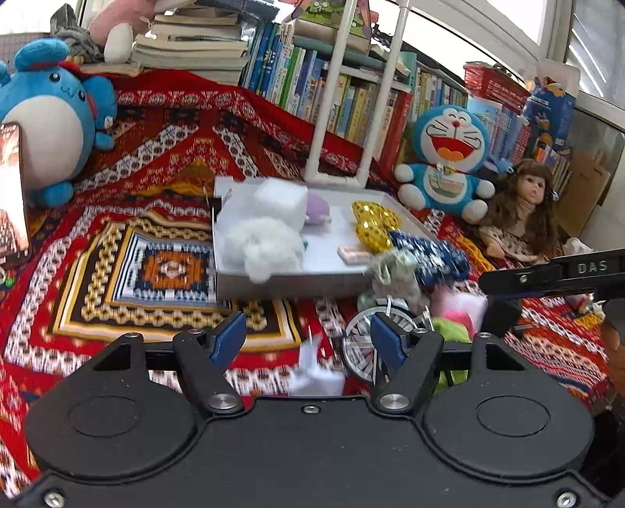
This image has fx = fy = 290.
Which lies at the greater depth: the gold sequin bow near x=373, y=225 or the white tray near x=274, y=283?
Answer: The gold sequin bow
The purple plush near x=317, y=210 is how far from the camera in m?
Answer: 0.387 meters
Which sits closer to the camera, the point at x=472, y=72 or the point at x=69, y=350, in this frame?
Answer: The point at x=69, y=350
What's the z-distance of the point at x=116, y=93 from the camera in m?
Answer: 0.325 meters
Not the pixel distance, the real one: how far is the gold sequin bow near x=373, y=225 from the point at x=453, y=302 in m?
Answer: 0.161 meters
